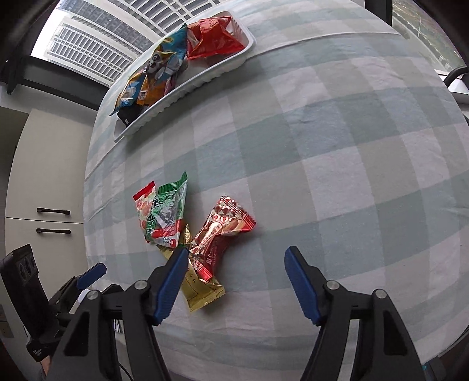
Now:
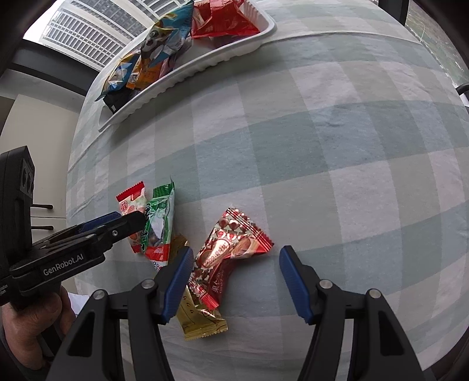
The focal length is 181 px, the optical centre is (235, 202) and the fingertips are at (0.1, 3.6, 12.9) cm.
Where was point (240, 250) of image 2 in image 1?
[229, 228]
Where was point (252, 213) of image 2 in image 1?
[240, 199]
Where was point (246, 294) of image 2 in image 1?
[238, 269]
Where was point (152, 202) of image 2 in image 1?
[160, 196]
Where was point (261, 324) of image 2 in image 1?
[252, 298]
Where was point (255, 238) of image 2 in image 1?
[242, 219]
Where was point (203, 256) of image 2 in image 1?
[201, 235]
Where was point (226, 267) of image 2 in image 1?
[219, 244]
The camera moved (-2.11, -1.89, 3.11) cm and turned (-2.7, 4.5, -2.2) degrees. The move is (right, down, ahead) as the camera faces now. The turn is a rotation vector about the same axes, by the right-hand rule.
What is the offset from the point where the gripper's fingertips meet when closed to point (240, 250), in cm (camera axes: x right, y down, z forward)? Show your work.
In image 1: (229, 228)
Lens distortion: small
Corrected for the turn = (229, 228) rotated by (2.7, -4.5, 2.2) degrees = (214, 219)
Parallax in y = 219 − 250 = -31 px
Pixels from centre = 219 − 202 = 17 px
Depth = (focal length × move down − pixels from centre × move ahead) / parallax = (181 × (-1.89) − 17 × 3.11) / (-31) = (-342.09 − 52.87) / (-31) = -394.96 / (-31) = 12.7 cm
Right of the camera = (x − centre x) × depth / focal length = (240 − 235) × 12.7 / 181 = 0.4 cm
Down from the camera = (y − centre y) × depth / focal length = (250 − 202) × 12.7 / 181 = 3.4 cm
From the fingertips = (right, down, depth) − fingertips = (0.4, 3.4, 12.7) − (0.1, 3.6, 12.9) = (0.3, -0.2, -0.2) cm
Is that point where the fingertips would close? yes
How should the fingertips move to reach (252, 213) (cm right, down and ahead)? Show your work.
In image 1: (240, 199)
Lens distortion: small
Corrected for the turn = (240, 199) rotated by (2.7, -4.5, 2.2) degrees = (226, 190)
Parallax in x = 226 − 252 = -26 px
Pixels from centre = 226 − 235 = -9 px
Depth = (focal length × move right − pixels from centre × move ahead) / parallax = (181 × (-2.11) − (-9) × 3.11) / (-26) = (-381.91 − (-27.99)) / (-26) = -353.92 / (-26) = 13.6 cm
Right of the camera = (x − centre x) × depth / focal length = (252 − 235) × 13.6 / 181 = 1.3 cm
Down from the camera = (y − centre y) × depth / focal length = (213 − 202) × 13.6 / 181 = 0.8 cm
From the fingertips = (right, down, depth) − fingertips = (1.3, 0.8, 13.6) − (0.1, 3.6, 12.9) = (1.2, -2.8, 0.7) cm
Is that point where the fingertips would close? no
